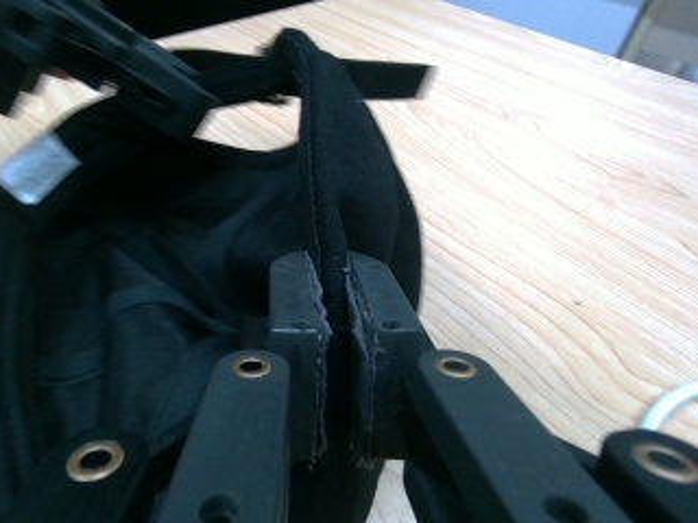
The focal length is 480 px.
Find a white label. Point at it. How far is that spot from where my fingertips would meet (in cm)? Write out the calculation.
Where the fingertips would meet: pixel (320, 288), depth ≈ 11.2 cm
White label: pixel (38, 168), depth ≈ 21.2 cm
Ahead = object depth - fingertip depth = 21.2 - 11.2 = 10.0 cm
Right of the fingertips ≈ -11.9 cm
Down from the fingertips ≈ -4.8 cm
Total distance = √(ahead² + right² + down²) = √(10.0² + (-11.9)² + (-4.8)²) = 16.3 cm
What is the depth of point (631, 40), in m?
1.16
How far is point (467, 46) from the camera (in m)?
0.46
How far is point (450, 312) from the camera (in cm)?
22.4
